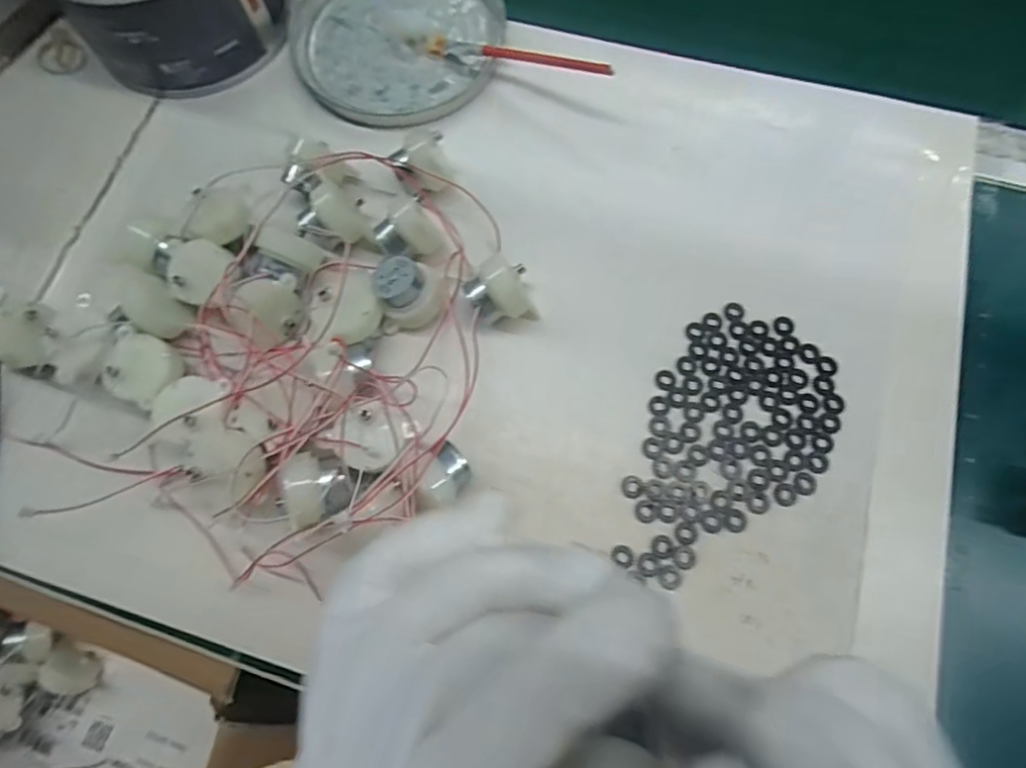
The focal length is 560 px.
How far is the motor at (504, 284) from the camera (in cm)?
28.0
